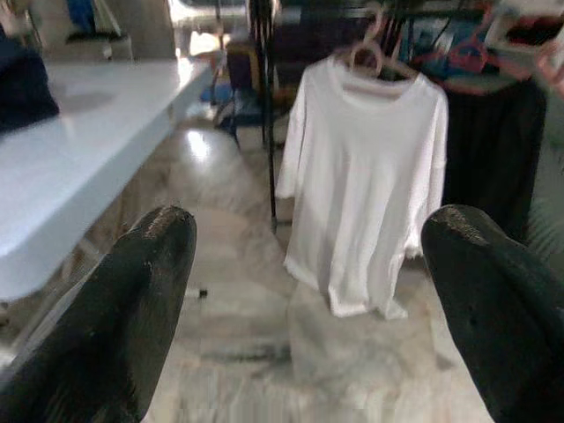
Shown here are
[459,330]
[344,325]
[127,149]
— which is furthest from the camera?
[344,325]

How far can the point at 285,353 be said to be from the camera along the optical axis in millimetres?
1016

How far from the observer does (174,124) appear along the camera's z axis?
59.9cm

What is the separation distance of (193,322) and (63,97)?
0.737m

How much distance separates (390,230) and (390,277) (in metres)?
0.139

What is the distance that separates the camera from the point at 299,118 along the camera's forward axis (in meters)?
1.028

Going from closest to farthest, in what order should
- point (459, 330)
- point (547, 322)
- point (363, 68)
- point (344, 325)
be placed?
point (547, 322) < point (459, 330) < point (363, 68) < point (344, 325)

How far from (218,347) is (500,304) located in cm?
106.7

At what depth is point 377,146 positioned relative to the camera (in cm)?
89.9

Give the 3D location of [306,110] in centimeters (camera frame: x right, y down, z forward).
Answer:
(5.8, -28.4, 101.6)

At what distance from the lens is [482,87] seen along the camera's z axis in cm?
94.0

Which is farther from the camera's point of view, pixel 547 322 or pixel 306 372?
pixel 306 372

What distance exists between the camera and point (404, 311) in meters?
1.114

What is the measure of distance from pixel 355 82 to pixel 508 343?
2.943 ft

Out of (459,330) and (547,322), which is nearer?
(547,322)

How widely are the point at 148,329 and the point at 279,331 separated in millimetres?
1061

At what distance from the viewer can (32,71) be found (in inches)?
20.19

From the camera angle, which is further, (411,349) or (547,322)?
(411,349)

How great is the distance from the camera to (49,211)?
0.331m

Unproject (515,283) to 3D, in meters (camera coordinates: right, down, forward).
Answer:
(0.042, 0.013, 0.065)

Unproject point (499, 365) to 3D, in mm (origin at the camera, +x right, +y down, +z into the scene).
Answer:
(42, 30, 70)

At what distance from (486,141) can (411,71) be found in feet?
0.854

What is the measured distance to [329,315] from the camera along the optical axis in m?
1.120
